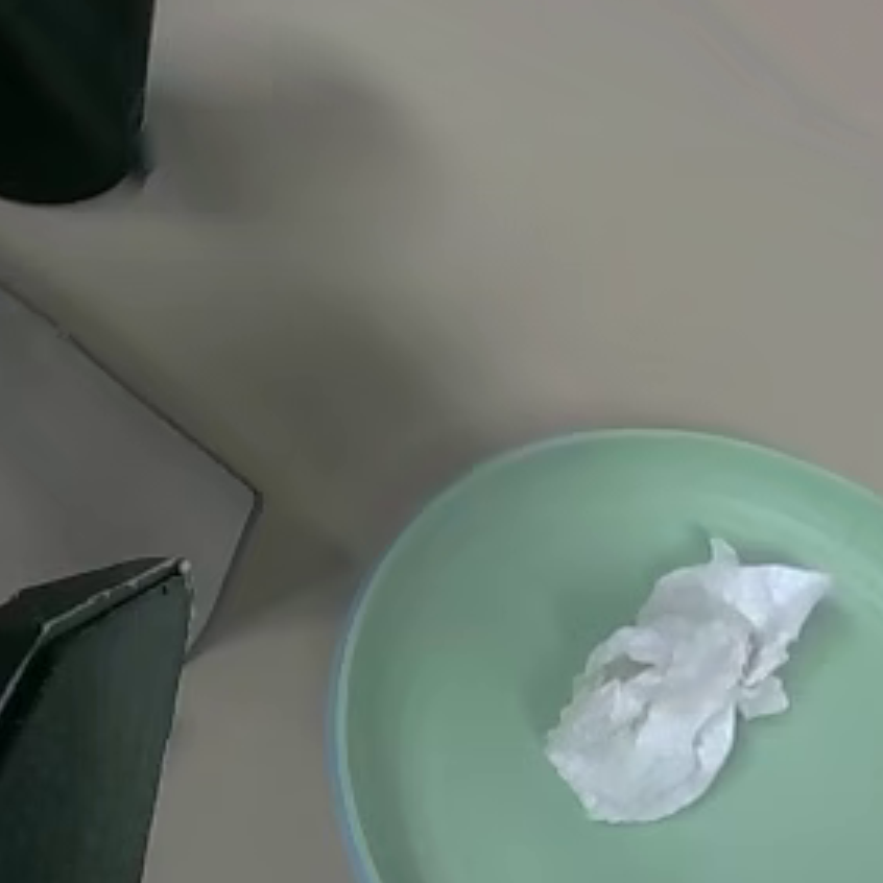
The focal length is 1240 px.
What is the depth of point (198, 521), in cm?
31.1
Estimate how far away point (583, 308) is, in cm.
39.6
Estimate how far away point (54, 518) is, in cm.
30.2
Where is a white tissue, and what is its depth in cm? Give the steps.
Pixel: (643, 737)
Edge pixels: (633, 627), (737, 722)
Apparent size = sqrt((737 - 633)^2 + (722 - 627)^2) = 141 px
Real size: about 3.3 cm
Depth = focal length * real size / apparent size = 1240 * 3.3 / 141 = 29.0 cm
